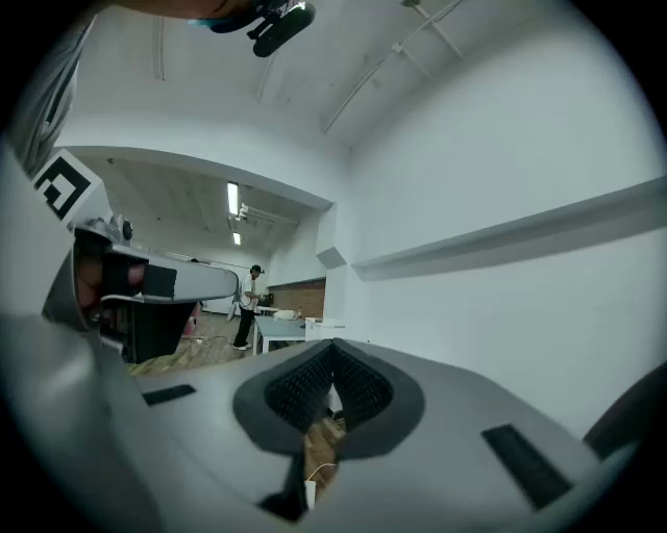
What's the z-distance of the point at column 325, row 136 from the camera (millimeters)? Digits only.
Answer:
1641
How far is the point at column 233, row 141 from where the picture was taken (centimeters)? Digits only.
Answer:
108.7
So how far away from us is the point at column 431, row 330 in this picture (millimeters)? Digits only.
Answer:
809
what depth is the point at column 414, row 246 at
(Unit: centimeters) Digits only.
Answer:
87.2
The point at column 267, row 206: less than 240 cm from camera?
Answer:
No
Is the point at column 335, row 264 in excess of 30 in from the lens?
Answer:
Yes
